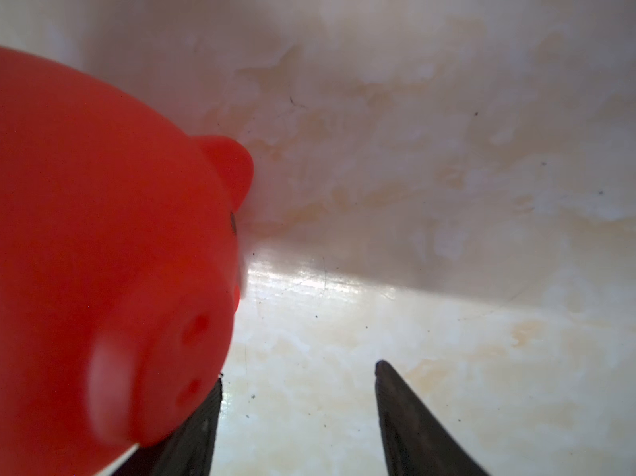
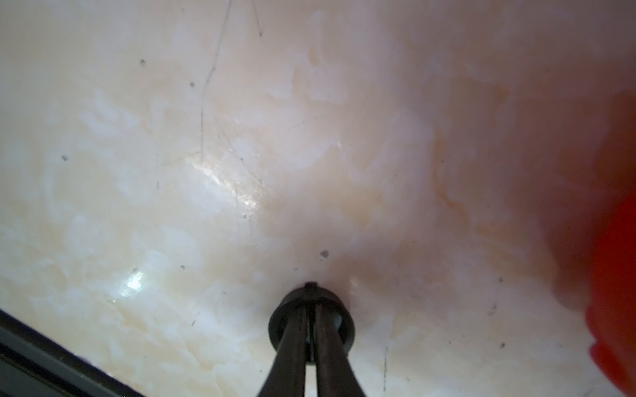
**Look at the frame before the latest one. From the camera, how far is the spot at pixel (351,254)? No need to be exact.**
Roughly 13 cm

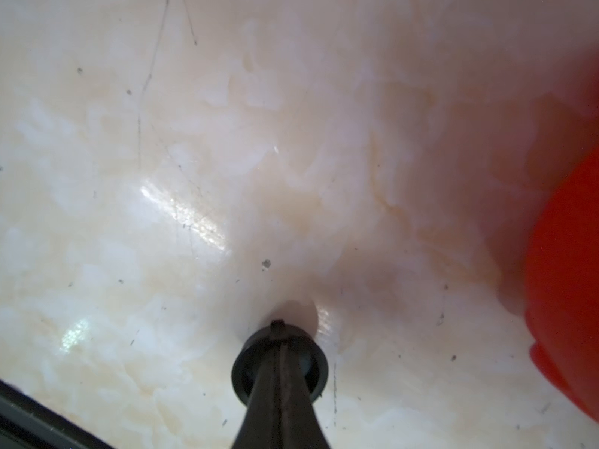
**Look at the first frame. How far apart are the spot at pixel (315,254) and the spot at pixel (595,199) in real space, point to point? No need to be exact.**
Roughly 11 cm

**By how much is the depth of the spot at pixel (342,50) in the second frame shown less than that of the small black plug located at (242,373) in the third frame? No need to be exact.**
2 cm

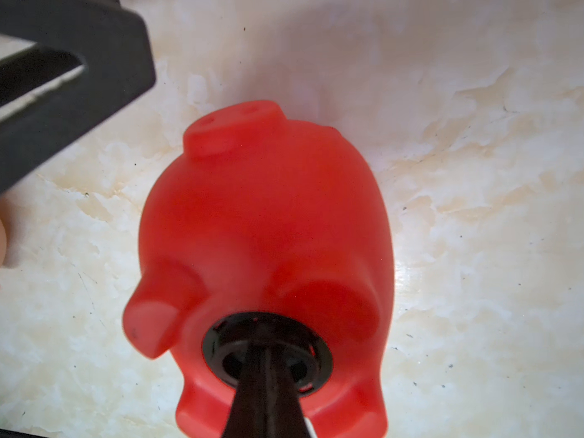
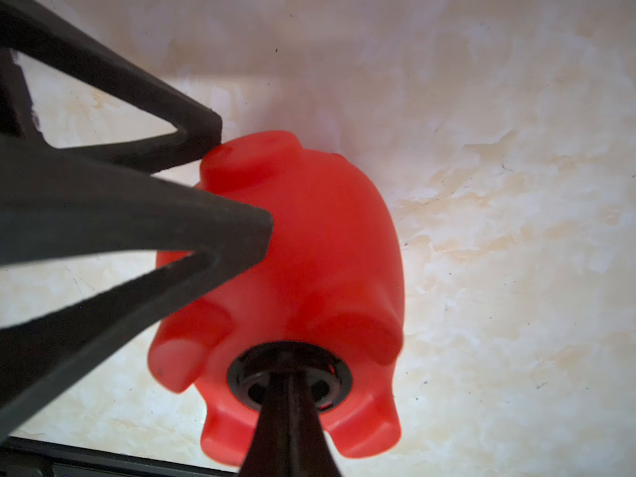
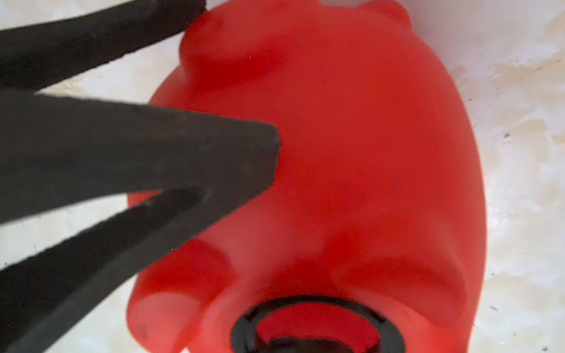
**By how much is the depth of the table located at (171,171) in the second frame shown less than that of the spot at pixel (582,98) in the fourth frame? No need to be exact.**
7 cm

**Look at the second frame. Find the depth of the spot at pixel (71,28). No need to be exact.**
Roughly 7 cm

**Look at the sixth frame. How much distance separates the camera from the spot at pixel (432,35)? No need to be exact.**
Roughly 17 cm

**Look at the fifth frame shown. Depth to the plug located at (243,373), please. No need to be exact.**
Roughly 9 cm

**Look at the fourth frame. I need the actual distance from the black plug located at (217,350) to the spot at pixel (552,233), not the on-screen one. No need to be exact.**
Roughly 19 cm

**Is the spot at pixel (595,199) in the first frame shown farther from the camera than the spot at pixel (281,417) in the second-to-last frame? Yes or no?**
Yes

